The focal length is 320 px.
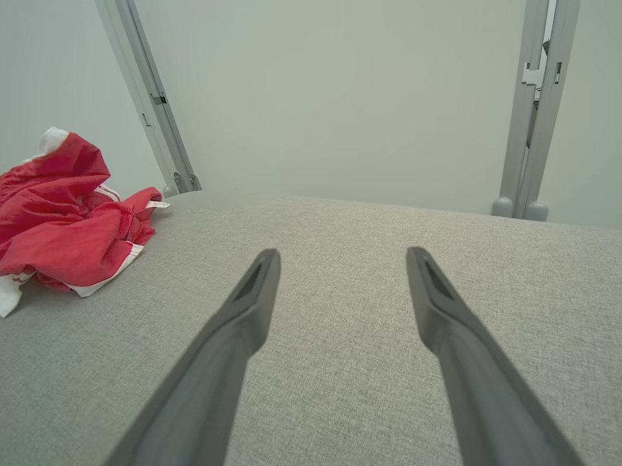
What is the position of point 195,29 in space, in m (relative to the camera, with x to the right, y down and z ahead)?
(-0.298, -0.530, 0.837)

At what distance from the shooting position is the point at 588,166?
546mm

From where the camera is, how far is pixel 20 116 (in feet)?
2.243

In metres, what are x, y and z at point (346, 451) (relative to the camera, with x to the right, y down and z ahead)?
(0.020, 0.121, 0.174)

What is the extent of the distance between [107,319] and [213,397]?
302 mm

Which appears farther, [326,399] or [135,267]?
[135,267]

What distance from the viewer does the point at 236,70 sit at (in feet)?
2.745

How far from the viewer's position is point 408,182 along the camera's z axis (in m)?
0.750

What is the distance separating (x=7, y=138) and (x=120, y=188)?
10.09 inches

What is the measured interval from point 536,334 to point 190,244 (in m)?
0.365

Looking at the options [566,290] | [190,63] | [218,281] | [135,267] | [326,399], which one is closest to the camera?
[326,399]

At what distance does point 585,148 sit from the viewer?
1.760ft

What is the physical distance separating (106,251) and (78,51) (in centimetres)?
67.3

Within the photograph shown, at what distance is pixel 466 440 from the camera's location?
0.061 m

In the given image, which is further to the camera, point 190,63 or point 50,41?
point 190,63

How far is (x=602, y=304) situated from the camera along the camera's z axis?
0.222 meters

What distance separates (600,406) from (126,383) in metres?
0.310

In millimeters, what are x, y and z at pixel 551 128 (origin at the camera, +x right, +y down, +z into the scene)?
(442, -192, 551)

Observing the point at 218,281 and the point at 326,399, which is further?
the point at 218,281

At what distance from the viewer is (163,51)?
0.926 metres

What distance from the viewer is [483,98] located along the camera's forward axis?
0.587m

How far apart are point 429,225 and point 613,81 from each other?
1.454 feet

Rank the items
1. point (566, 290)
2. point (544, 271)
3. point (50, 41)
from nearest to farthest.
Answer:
point (566, 290)
point (544, 271)
point (50, 41)
